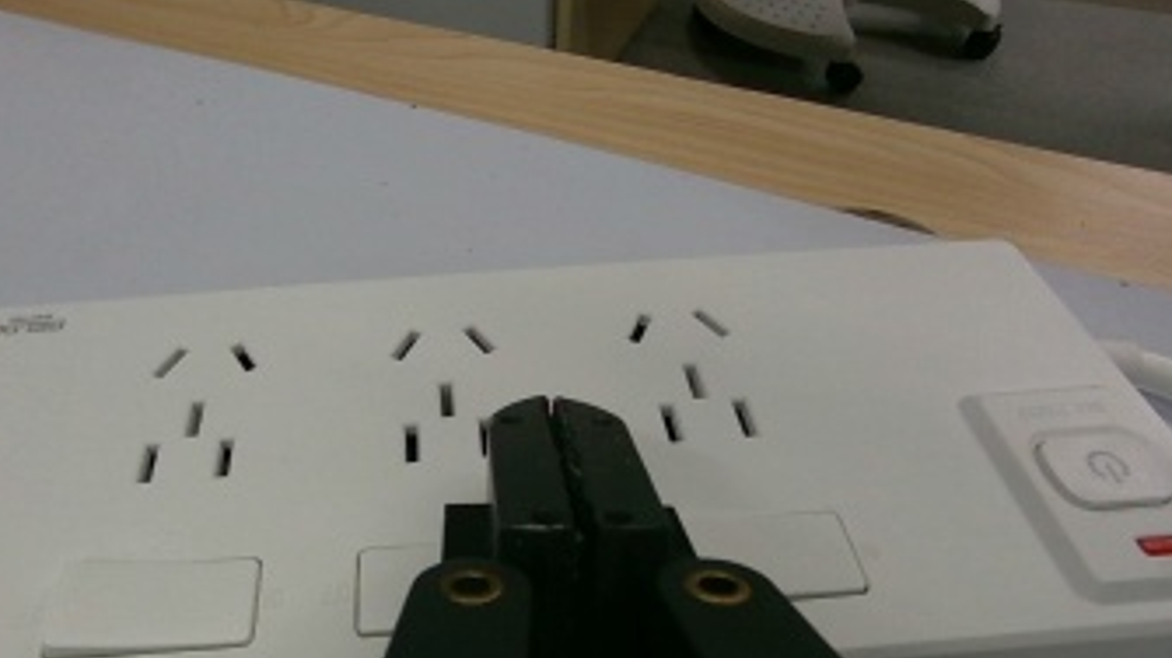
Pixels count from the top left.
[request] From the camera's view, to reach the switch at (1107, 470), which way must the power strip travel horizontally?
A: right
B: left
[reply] A: right
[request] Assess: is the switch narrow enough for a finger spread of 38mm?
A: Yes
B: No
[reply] A: Yes
